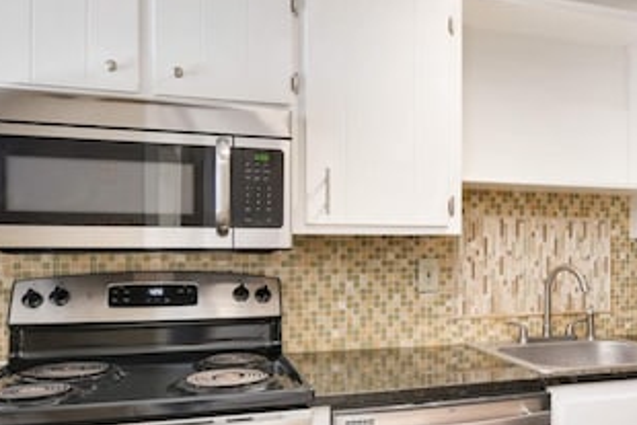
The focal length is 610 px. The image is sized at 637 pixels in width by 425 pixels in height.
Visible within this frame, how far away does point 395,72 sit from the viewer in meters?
1.94

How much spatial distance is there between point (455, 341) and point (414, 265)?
13.2 inches

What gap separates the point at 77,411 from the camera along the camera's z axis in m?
1.43

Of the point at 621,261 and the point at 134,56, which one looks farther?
the point at 621,261

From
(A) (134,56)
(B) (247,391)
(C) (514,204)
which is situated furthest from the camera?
(C) (514,204)

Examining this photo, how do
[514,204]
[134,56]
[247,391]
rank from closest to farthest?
[247,391]
[134,56]
[514,204]

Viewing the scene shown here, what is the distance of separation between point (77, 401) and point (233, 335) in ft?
1.97

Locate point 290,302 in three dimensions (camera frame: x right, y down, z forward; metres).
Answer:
(-0.08, 0.31, 2.11)

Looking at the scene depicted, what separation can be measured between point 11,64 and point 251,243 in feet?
2.47

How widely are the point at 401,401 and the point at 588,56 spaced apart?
171 cm

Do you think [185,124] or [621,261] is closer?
[185,124]

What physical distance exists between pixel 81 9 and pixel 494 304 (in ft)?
5.42

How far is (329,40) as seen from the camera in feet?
6.27

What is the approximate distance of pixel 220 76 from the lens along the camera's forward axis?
72.7 inches

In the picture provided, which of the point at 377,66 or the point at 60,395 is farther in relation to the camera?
the point at 377,66

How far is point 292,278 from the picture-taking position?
2.12m

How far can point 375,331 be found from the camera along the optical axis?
7.14 feet

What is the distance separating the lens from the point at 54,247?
5.57 feet

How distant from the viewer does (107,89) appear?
1.79 m

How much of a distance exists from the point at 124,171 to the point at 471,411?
114 centimetres

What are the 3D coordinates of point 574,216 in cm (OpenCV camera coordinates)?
(105, 2, 239)

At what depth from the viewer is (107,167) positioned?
5.75ft

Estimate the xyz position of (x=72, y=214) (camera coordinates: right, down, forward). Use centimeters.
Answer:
(-62, 1, 173)
